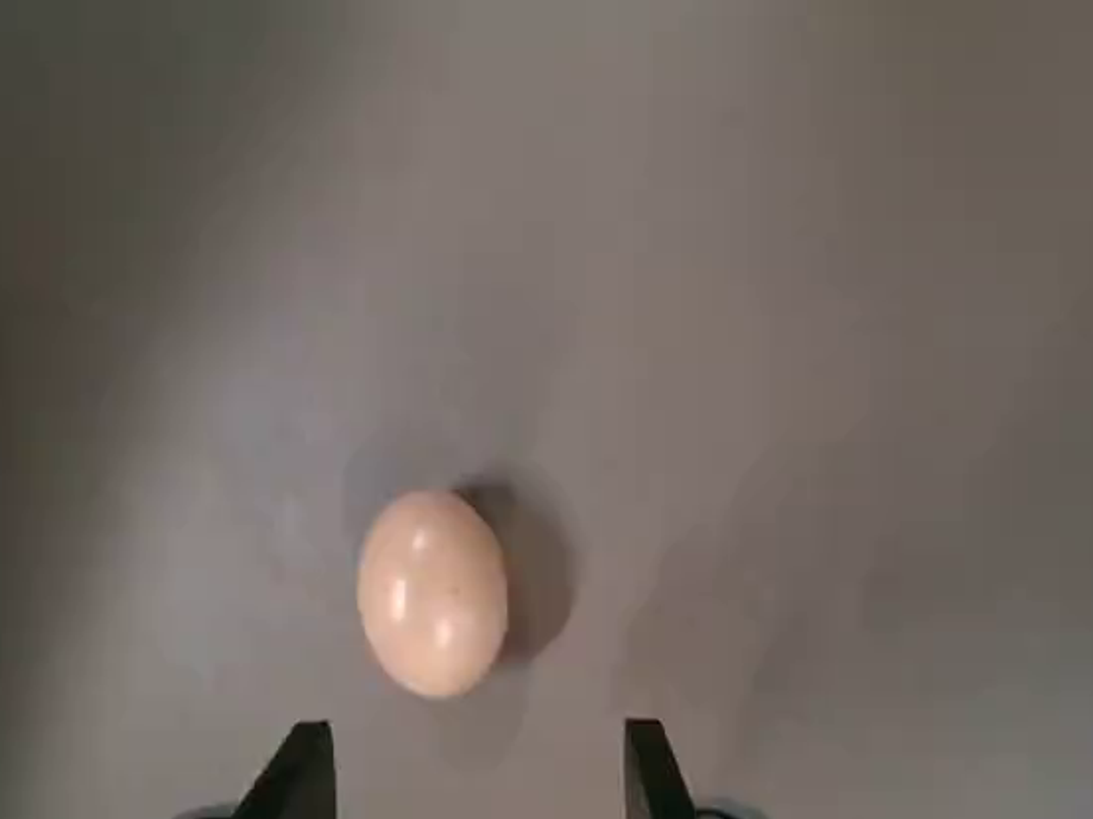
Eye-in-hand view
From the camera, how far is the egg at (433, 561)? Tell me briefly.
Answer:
Roughly 8.2in from the viewpoint.
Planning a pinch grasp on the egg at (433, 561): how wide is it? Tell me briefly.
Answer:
It measures about 1.7in.
